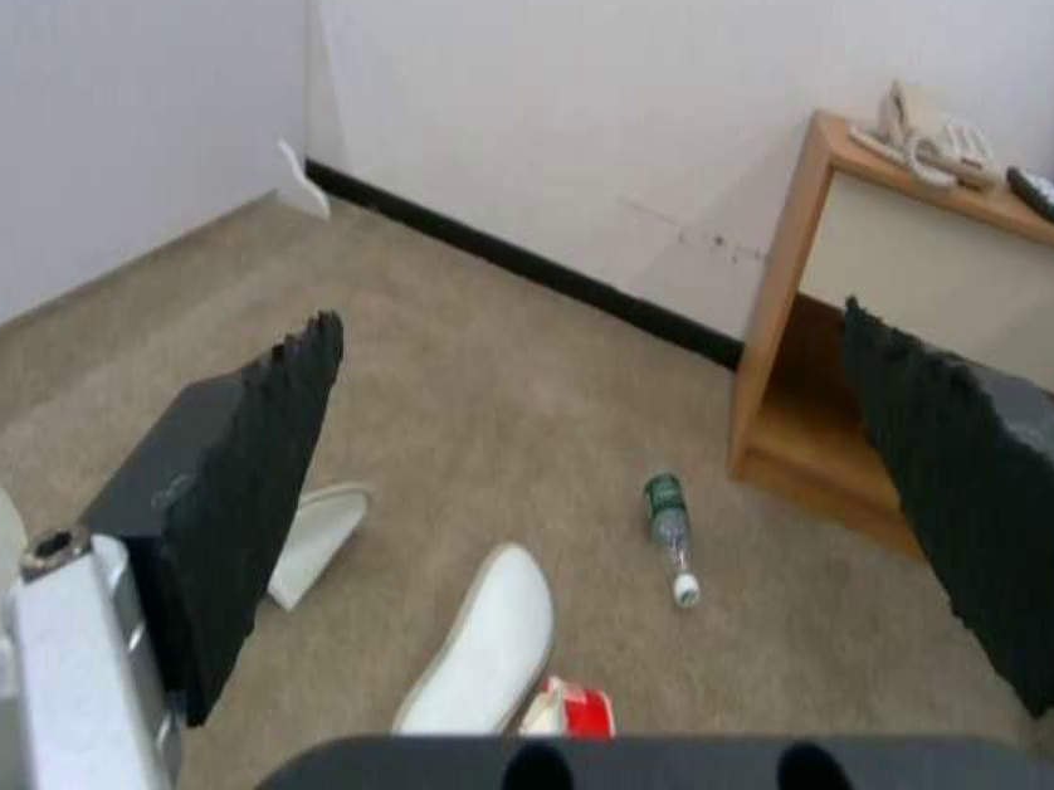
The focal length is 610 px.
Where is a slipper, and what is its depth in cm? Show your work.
Location: (481, 639)
Endpoints: (448, 633), (535, 684)
Size in the image = sqrt((535 - 448)^2 + (684 - 633)^2) = 101 px
True size: about 10.8 cm
Depth = focal length * true size / size in the image = 610 * 10.8 / 101 = 65.2 cm
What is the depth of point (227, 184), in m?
1.267
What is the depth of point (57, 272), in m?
0.958
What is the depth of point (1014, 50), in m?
0.991
